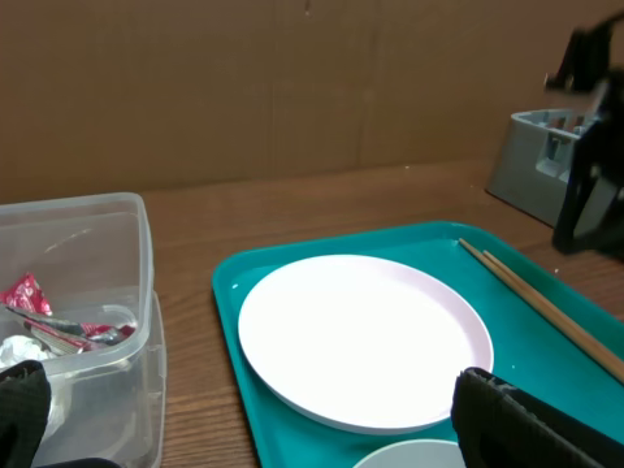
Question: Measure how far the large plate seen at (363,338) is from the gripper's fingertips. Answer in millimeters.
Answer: roughly 260 mm

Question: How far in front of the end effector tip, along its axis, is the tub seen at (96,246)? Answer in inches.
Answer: Roughly 9.4 in ahead of the tips.

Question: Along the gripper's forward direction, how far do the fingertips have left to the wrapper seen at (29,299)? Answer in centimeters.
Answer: 20.1 cm from the fingertips.

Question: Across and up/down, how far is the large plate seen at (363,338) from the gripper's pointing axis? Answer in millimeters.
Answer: You'd move 88 mm to the right and 149 mm down.

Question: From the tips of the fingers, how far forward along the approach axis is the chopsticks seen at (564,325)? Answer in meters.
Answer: Estimated 0.204 m.

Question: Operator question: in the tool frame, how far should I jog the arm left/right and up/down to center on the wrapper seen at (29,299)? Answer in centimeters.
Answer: The sideways and vertical offset from the gripper's axis to the wrapper seen at (29,299) is 17.4 cm to the left and 11.7 cm down.

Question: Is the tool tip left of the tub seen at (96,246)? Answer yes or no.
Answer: no

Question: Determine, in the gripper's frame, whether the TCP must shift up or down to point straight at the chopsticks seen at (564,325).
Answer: For pointing at the chopsticks seen at (564,325), the required vertical shift in the gripper's frame is down.

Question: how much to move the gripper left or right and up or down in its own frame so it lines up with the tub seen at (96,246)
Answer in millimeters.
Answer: The sideways and vertical offset from the gripper's axis to the tub seen at (96,246) is 129 mm to the left and 90 mm down.

